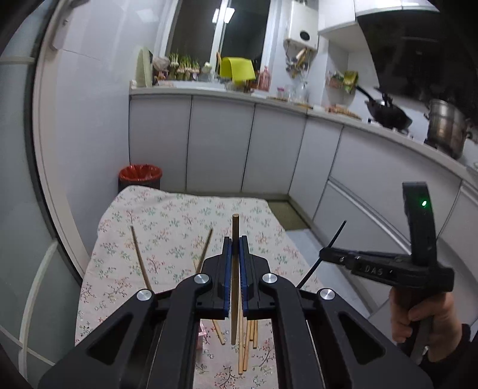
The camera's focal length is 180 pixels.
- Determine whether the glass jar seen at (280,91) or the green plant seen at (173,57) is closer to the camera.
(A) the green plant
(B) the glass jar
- A
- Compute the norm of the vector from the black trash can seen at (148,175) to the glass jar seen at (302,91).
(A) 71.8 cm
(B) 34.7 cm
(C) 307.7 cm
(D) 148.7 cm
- D
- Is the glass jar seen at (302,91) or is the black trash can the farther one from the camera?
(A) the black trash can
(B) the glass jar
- B
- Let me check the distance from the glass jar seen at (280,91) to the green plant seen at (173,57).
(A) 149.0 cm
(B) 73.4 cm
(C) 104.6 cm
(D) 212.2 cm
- C
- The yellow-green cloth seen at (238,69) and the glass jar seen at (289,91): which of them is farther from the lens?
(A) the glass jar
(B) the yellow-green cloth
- A
